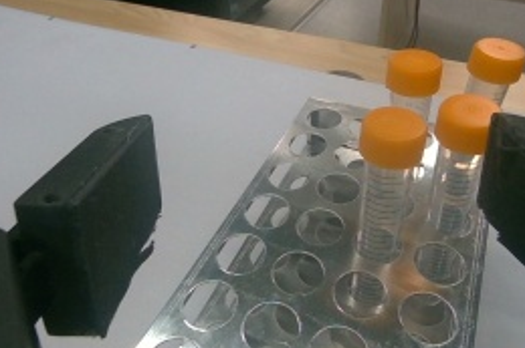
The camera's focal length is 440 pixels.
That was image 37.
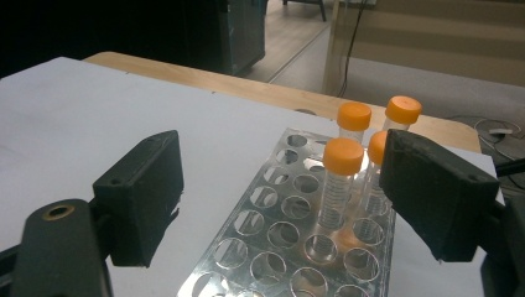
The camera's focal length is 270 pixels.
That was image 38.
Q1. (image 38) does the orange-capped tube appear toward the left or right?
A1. Right.

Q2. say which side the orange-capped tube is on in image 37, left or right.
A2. Right.

